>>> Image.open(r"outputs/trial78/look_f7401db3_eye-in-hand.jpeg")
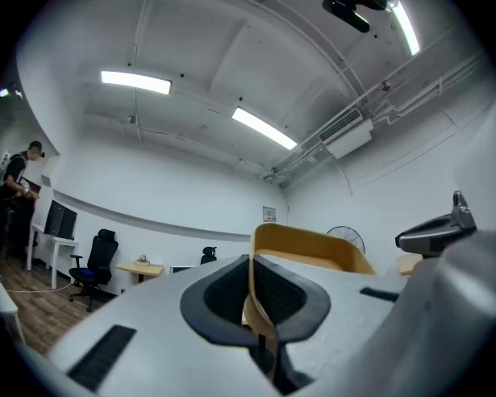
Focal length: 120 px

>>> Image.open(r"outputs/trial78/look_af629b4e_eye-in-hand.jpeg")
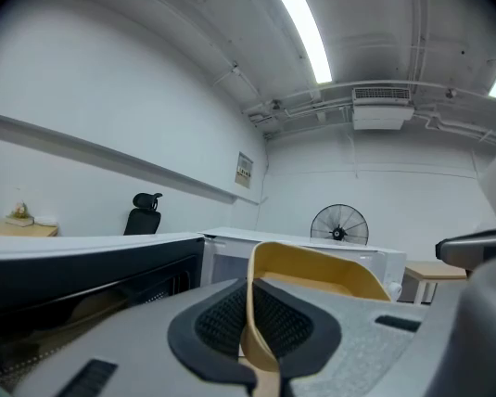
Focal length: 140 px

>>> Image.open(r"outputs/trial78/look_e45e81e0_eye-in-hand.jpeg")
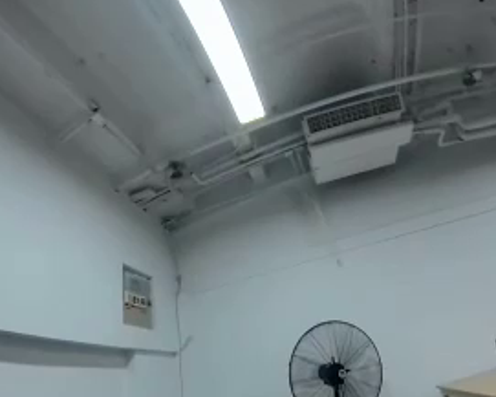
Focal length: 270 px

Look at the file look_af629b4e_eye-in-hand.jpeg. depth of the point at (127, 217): 1.16 m
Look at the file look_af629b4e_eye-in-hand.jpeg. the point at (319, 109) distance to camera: 2.23 m
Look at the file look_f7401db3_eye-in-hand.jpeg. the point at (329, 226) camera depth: 2.39 m
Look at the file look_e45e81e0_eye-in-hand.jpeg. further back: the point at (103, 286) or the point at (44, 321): the point at (103, 286)
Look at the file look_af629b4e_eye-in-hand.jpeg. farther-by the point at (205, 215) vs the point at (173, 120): 0.57 m
